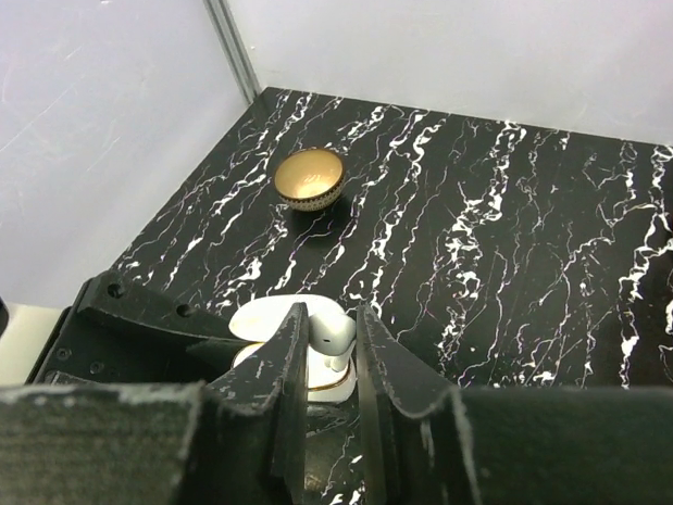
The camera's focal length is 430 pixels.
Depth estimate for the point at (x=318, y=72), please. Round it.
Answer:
82 centimeters
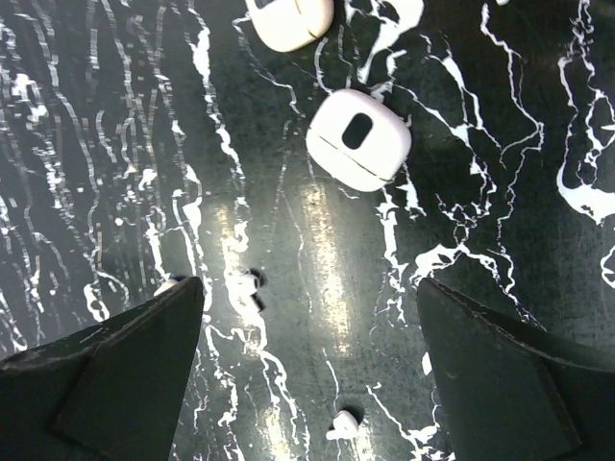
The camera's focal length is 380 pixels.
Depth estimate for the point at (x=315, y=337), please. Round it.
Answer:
26 centimeters
